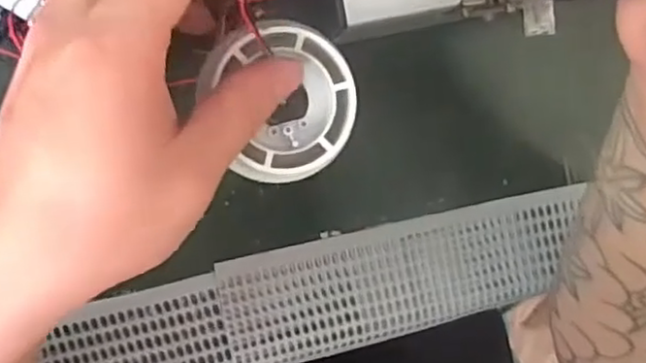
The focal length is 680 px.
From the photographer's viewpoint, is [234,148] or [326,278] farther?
[326,278]

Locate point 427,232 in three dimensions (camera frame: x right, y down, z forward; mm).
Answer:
(54, 27, 353)

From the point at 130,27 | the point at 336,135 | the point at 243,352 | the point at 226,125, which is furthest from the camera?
the point at 243,352

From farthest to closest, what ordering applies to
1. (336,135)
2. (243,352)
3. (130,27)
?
(243,352) > (336,135) > (130,27)

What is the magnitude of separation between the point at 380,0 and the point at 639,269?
0.148m

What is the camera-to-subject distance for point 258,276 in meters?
0.342

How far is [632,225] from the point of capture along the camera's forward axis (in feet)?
0.849

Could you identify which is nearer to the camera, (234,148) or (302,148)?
(234,148)

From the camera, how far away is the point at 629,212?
0.256 metres

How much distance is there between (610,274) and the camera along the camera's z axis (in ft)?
0.933

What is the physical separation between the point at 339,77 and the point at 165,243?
0.296ft

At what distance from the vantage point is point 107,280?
21.4cm

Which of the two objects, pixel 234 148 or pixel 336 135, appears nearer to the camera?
pixel 234 148

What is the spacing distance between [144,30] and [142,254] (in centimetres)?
7.0

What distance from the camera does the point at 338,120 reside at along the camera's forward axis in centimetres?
26.0

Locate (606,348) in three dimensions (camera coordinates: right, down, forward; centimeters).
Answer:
(13.1, 7.7, 31.1)

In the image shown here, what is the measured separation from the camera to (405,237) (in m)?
0.353

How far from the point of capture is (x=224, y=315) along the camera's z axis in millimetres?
340

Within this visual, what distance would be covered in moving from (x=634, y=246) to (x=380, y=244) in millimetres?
127

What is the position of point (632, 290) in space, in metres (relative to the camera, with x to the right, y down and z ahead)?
(0.128, 0.045, 0.280)

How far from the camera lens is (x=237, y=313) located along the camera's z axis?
1.123ft

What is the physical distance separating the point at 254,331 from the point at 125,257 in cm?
14.5

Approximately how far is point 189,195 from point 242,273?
127 millimetres
